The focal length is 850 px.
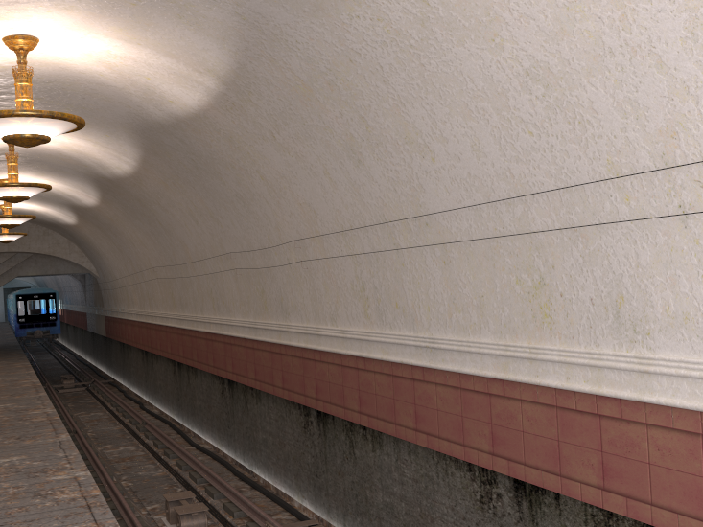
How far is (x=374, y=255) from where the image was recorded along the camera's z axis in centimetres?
752

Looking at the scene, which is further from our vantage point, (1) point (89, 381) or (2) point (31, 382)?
(1) point (89, 381)

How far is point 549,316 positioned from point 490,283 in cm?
66

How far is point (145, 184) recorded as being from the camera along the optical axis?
13.1 m

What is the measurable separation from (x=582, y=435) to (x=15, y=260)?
81.7 feet

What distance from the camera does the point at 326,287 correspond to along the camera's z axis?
879cm

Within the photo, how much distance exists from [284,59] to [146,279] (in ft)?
42.7

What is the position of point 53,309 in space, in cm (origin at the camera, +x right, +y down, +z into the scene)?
(-1519, 233, 4339)

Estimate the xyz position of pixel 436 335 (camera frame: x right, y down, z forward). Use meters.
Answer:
(0.68, 0.57, 6.73)

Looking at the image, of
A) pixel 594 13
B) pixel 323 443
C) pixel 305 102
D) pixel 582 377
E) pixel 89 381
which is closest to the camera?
pixel 594 13

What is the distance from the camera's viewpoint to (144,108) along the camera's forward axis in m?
9.43

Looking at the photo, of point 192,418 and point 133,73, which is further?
point 192,418

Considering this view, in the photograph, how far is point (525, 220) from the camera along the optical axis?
5322mm

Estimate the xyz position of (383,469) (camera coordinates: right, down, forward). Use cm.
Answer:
(30, 196, 807)

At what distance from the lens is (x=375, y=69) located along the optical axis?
575 centimetres

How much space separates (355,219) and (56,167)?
882 cm

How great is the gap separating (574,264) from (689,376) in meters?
1.01

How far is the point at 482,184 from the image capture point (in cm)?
558

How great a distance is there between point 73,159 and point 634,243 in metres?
11.0

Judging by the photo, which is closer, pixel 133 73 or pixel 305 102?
pixel 305 102

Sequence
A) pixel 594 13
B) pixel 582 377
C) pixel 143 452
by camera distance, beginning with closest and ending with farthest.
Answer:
pixel 594 13
pixel 582 377
pixel 143 452

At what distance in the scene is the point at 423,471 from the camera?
7.30m

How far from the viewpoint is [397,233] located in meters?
6.97
